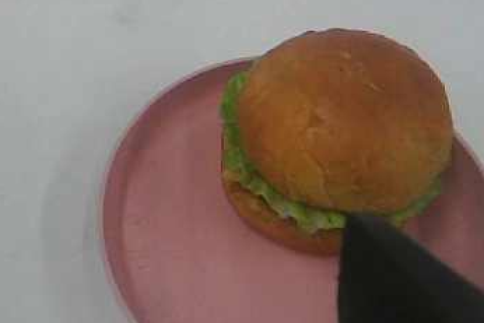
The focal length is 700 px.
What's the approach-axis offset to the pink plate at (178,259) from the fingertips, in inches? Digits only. 8.4
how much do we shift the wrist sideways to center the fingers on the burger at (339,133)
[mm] right 86
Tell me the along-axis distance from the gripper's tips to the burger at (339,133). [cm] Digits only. 17.4
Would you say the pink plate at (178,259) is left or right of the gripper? right
